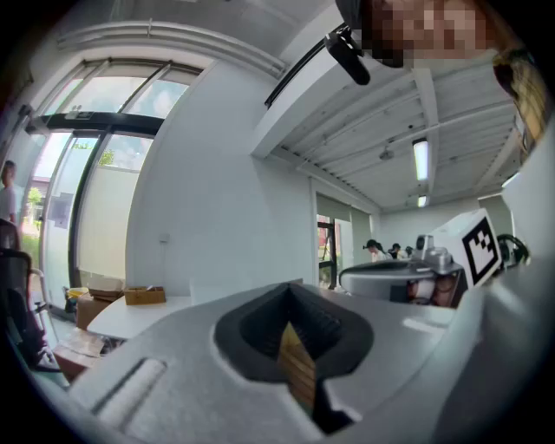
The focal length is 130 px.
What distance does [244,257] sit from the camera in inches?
57.15

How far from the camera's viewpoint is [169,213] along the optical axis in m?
1.04

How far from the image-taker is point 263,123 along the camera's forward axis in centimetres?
142.2

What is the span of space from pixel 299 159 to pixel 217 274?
205.2 cm

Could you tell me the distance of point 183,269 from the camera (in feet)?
3.46

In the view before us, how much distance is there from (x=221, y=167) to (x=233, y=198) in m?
0.40

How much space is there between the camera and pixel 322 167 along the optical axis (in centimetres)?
237.8

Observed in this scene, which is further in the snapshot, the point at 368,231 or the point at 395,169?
the point at 368,231

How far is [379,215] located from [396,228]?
86.8cm

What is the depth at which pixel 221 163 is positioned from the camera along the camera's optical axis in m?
1.42

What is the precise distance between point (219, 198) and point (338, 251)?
2859 mm

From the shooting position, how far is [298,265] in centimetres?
191.6

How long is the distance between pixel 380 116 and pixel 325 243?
2511mm

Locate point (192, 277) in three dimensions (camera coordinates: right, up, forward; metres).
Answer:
(-0.887, -0.550, 1.090)

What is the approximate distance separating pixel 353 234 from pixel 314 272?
2234mm

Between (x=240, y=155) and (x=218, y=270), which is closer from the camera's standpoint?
(x=218, y=270)

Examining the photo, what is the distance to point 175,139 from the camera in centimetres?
109.6

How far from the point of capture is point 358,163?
214.6 centimetres

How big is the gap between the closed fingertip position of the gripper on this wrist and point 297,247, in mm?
1876

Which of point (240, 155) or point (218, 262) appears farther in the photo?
point (240, 155)

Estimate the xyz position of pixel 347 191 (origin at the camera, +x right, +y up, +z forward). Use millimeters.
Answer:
(1580, 736, 2924)

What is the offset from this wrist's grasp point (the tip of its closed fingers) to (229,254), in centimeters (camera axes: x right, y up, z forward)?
(-58.1, -30.8, 124.1)

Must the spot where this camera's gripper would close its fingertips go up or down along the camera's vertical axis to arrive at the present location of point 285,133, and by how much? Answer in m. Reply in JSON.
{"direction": "up", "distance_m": 1.026}

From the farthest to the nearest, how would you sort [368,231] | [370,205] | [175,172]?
[368,231], [370,205], [175,172]

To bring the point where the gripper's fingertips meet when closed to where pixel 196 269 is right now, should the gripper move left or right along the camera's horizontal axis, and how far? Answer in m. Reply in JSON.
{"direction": "left", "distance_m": 0.858}

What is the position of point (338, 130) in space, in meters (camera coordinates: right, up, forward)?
(0.763, 1.226, 1.468)

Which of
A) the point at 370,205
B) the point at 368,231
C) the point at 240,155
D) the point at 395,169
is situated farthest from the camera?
the point at 368,231
